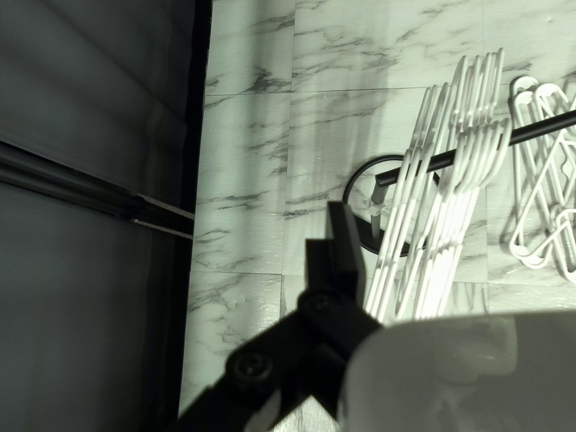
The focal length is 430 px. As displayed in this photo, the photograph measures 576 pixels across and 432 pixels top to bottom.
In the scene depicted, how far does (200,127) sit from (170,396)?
50.3 cm

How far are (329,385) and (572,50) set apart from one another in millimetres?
759

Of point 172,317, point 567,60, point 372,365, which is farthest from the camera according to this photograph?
point 172,317

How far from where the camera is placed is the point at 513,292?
62.3 centimetres

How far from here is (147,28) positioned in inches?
32.39

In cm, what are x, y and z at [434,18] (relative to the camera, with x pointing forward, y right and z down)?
(72.6, 23.9, -32.4)

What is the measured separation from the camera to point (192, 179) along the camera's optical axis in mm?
832

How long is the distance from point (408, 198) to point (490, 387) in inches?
11.62

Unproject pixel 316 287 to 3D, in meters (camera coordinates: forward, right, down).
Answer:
(0.115, 0.007, 0.019)

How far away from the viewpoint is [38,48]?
22.38 inches

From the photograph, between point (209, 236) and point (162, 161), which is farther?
point (162, 161)

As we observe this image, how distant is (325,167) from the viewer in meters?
0.718

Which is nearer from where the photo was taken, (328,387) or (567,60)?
(328,387)

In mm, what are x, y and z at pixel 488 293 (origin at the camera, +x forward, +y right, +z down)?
(630, 290, 112)

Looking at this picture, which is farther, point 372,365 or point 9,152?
point 9,152

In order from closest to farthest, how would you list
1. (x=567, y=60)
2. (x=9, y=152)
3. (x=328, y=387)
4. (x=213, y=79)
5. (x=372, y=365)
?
1. (x=372, y=365)
2. (x=328, y=387)
3. (x=9, y=152)
4. (x=567, y=60)
5. (x=213, y=79)

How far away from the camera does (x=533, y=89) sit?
0.667 meters

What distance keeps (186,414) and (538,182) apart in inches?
26.57

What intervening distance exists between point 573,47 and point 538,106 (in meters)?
0.110

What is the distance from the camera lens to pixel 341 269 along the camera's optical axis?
114 millimetres

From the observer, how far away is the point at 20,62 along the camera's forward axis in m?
0.540

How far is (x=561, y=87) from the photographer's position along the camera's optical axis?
2.175 feet
